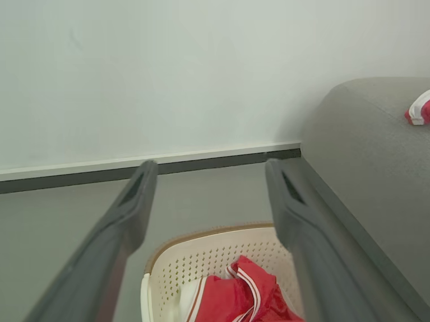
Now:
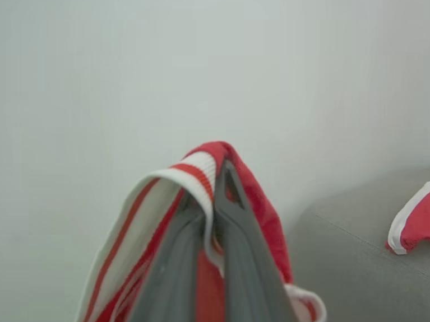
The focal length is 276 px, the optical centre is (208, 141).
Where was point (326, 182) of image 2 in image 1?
[367, 70]
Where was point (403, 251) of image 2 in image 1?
[420, 121]
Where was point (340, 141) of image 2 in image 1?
[396, 27]
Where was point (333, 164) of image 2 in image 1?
[381, 51]
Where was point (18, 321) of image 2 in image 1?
[70, 117]
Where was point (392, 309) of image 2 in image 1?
[389, 169]
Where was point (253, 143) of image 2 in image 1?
[303, 3]
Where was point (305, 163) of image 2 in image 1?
[352, 41]
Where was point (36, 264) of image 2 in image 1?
[86, 71]
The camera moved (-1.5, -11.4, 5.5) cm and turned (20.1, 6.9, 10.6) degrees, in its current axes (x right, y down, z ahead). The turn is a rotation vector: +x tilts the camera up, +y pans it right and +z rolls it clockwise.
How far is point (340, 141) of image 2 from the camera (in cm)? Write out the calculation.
Match in image 1: (396, 27)
Lens distortion: too large to triangulate
Depth by eye ≈ 84.4 cm
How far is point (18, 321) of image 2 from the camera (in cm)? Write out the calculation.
Match in image 1: (70, 117)
Lens distortion: too large to triangulate
Depth by eye ≈ 48.2 cm
